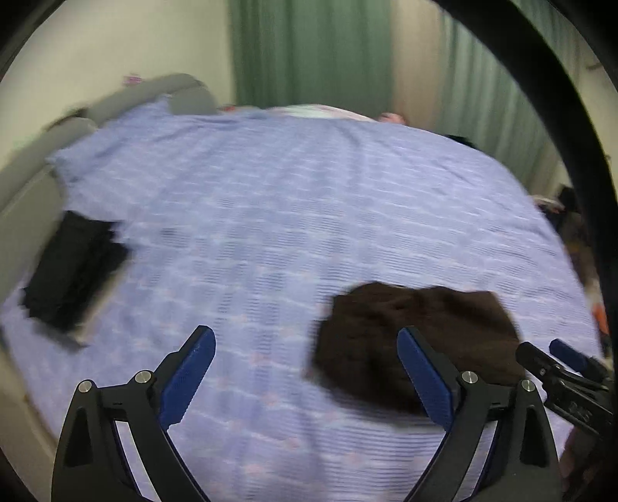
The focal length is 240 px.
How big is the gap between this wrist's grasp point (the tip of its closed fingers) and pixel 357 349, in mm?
166

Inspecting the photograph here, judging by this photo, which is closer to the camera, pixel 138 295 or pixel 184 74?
pixel 138 295

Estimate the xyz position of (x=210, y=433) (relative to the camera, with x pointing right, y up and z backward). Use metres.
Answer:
(-0.126, -0.225, -0.235)

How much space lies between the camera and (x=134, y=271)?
41.3 cm

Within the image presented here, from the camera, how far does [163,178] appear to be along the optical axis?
0.620 m

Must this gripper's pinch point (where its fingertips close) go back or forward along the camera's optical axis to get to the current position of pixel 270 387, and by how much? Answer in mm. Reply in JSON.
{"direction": "forward", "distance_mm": 151}

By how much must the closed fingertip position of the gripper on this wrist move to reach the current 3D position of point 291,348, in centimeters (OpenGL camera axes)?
(-2.0, -8.5, -18.7)

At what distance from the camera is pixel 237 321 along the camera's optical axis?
347 millimetres

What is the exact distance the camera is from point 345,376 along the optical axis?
25.7 centimetres

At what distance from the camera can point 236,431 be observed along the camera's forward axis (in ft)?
0.788

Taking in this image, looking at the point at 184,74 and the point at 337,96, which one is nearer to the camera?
the point at 184,74

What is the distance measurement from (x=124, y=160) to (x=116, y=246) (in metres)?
0.431

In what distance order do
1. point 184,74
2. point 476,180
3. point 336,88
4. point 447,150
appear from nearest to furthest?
point 476,180, point 447,150, point 184,74, point 336,88

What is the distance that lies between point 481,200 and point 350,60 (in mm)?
1658

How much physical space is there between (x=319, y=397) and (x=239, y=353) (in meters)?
0.127

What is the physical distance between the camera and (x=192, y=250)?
1.459 feet

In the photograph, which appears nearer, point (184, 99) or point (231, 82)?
point (184, 99)

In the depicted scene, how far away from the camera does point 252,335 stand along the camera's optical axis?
1.089 ft

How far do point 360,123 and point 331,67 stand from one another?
98.5 centimetres

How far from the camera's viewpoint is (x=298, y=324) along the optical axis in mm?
341

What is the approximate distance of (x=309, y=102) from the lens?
1.782 metres

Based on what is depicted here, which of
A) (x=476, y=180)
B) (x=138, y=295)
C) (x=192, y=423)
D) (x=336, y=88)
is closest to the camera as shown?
(x=192, y=423)

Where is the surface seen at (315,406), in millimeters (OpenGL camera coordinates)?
(12, -182, -263)

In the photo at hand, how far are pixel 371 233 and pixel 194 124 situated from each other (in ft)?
2.968

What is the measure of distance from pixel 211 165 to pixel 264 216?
0.380m

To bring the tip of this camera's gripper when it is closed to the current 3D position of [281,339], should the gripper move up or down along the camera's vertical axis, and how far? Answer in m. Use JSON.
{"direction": "down", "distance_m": 0.075}

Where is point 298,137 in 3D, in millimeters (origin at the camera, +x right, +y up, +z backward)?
(-31, 505, -872)
